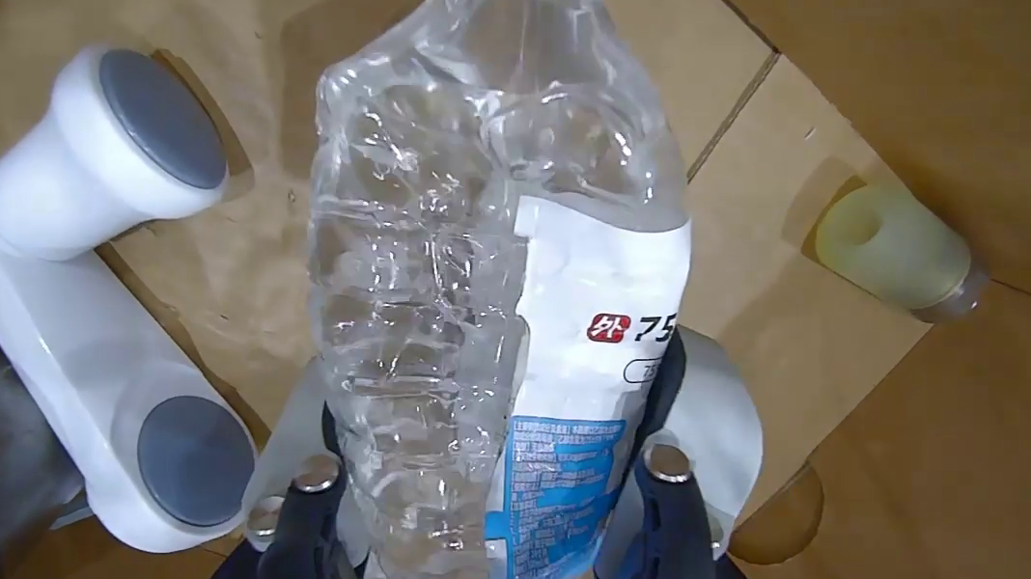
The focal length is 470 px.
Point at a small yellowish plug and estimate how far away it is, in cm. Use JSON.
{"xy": [892, 252], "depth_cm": 11.7}
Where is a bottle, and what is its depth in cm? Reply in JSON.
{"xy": [487, 289], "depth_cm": 7.9}
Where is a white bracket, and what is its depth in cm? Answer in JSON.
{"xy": [81, 261], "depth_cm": 10.1}
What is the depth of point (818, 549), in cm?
15.7
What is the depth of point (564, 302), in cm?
7.8
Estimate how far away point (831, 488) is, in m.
0.161
